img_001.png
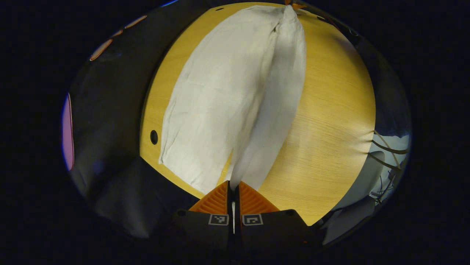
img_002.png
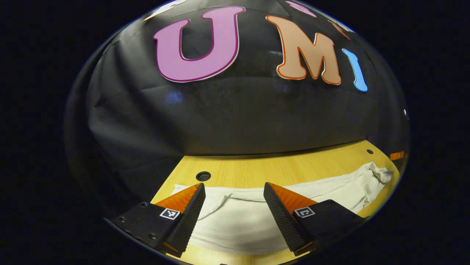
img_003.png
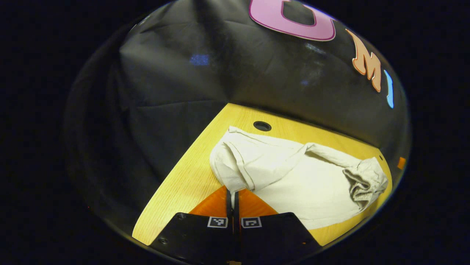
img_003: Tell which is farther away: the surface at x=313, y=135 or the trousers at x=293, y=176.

the surface at x=313, y=135

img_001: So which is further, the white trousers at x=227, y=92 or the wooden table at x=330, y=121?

the white trousers

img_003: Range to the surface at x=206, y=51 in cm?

around 28.3 cm

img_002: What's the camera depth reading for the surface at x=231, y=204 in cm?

around 25.6 cm

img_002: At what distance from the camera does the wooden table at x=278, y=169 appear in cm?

around 37.8 cm

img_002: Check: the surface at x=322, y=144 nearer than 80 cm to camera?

yes

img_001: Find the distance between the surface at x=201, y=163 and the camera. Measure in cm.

around 26.0 cm

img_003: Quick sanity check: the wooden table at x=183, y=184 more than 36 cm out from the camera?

no

